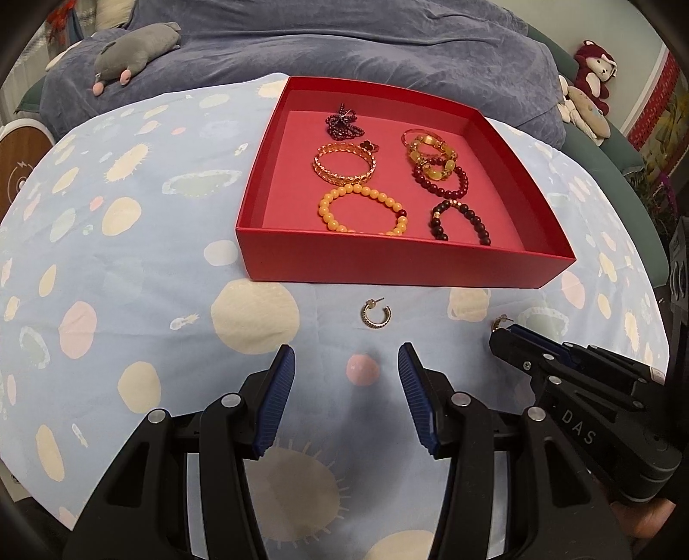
What distance is there between the surface at (287, 85) and the surface at (276, 343)? Round it. Answer: 25 centimetres
Let me know the depth of the surface at (229, 418). Round it. Answer: 7 centimetres
Give an estimate of the distance between the surface at (229, 418) and the surface at (239, 98). Round it. Answer: 38 centimetres
Which is at less depth: the surface at (450, 297) or the surface at (239, 98)? Answer: the surface at (450, 297)
Estimate how far from the lens the surface at (287, 85) is. Round it. Answer: 22 centimetres
Guess how far the surface at (323, 106) is from the lens. Round it. Answer: 27 centimetres
Between the surface at (257, 376) and the surface at (276, 343), what's closest to the camera? Answer: the surface at (257, 376)
